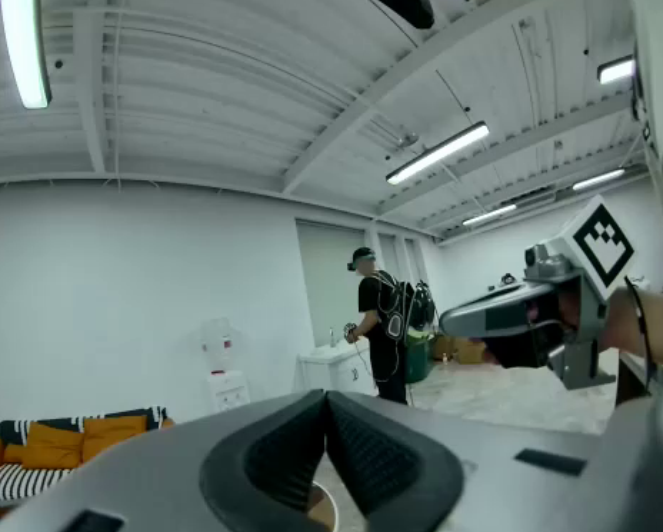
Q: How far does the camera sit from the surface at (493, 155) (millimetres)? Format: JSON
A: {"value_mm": 2527}
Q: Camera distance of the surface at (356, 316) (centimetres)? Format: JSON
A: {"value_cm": 331.5}
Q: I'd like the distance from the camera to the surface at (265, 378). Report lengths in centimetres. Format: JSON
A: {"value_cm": 205.7}
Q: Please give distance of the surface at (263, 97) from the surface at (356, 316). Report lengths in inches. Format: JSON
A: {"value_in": 117.9}
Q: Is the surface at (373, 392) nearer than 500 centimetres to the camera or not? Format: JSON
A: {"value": true}
